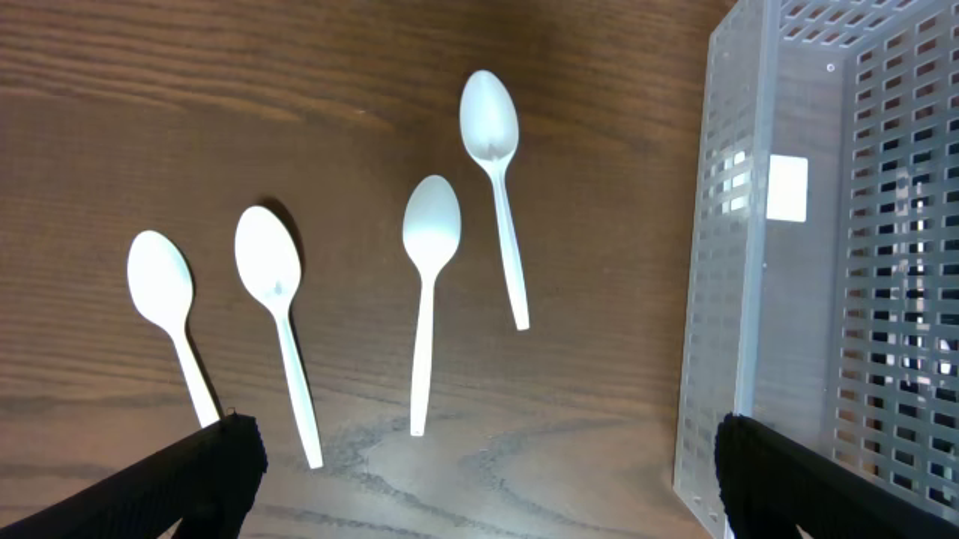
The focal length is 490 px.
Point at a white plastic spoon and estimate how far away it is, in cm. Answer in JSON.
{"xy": [267, 259], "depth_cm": 30.6}
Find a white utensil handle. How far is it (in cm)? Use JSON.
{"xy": [301, 399], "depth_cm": 30.9}
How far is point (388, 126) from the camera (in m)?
0.322
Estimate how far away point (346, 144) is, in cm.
31.9
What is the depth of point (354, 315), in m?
0.315
